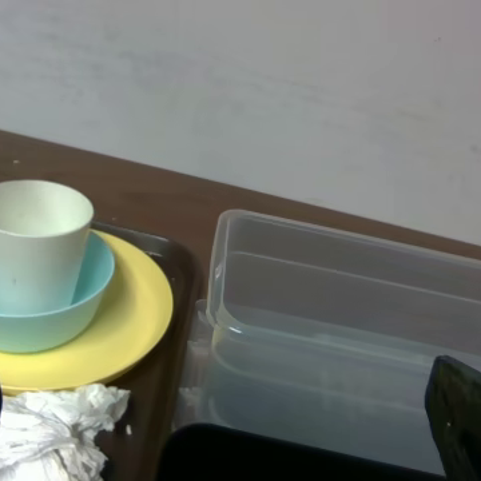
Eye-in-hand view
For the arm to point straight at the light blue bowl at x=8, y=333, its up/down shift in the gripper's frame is 10 centimetres down.
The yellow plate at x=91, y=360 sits 21 centimetres from the gripper's fingertips.
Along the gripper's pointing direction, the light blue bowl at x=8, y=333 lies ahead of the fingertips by 15 centimetres.
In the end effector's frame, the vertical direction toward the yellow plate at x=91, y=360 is down.
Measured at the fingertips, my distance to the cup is 25 centimetres.
